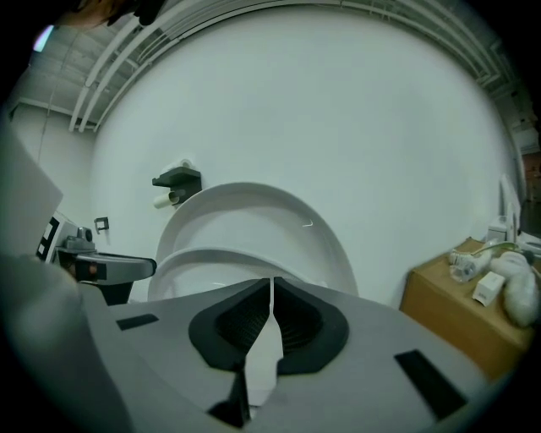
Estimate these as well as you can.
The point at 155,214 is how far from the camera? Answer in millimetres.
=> 471 mm
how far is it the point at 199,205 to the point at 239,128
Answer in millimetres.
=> 336 mm
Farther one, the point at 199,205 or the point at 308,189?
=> the point at 308,189
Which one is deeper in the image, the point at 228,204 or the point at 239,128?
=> the point at 239,128
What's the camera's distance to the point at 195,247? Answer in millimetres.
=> 213 mm
